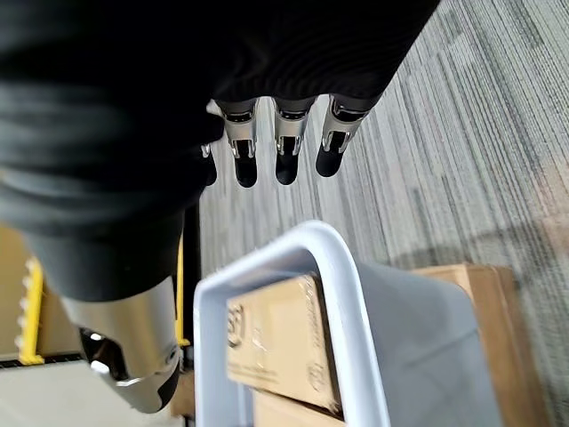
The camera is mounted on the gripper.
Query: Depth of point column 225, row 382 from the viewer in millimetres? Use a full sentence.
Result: In camera coordinates, point column 225, row 382 has a depth of 462 mm.
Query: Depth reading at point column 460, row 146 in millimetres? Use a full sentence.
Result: The camera is separated from point column 460, row 146 by 527 mm.
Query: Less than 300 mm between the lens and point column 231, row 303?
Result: No.
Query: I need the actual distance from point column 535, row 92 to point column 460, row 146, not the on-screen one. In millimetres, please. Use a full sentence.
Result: The 3D distance between point column 535, row 92 and point column 460, row 146 comes to 126 mm.
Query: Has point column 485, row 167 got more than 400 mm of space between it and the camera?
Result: Yes.
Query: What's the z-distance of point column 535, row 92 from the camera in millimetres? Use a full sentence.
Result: The camera is separated from point column 535, row 92 by 445 mm.
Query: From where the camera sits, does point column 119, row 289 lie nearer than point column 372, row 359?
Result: Yes.
